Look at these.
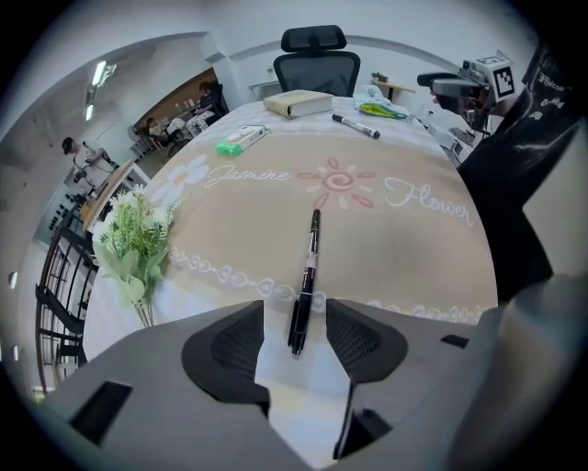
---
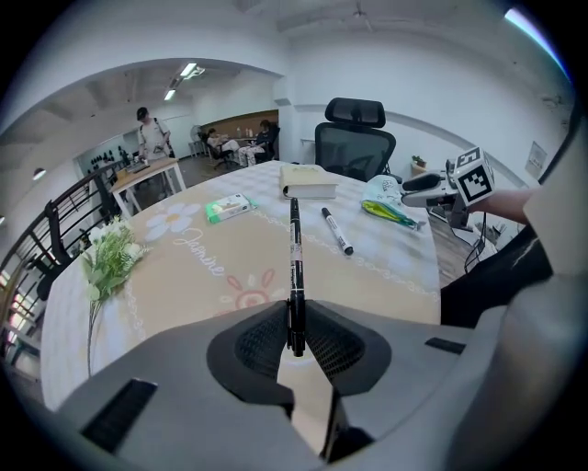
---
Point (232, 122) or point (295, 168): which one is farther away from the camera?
point (232, 122)
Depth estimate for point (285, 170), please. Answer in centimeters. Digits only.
46.7
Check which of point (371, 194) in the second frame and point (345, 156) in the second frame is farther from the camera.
point (345, 156) in the second frame
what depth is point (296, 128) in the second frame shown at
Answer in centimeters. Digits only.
288.8
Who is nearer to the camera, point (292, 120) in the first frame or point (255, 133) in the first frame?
point (255, 133) in the first frame
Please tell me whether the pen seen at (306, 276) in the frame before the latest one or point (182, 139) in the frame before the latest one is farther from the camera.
point (182, 139) in the frame before the latest one
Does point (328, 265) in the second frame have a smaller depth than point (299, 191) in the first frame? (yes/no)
No
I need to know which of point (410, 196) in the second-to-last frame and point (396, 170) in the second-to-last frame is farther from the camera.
point (396, 170) in the second-to-last frame
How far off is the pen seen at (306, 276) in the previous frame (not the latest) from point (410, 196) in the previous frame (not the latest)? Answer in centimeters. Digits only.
18.5
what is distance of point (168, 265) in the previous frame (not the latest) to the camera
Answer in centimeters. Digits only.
16.3
